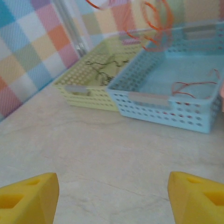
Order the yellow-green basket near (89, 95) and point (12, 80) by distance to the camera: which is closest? yellow-green basket near (89, 95)
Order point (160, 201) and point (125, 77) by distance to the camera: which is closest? point (160, 201)
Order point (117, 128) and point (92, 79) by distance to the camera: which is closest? point (117, 128)
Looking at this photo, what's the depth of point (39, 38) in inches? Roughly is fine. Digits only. 30
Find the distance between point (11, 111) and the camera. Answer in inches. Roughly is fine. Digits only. 29
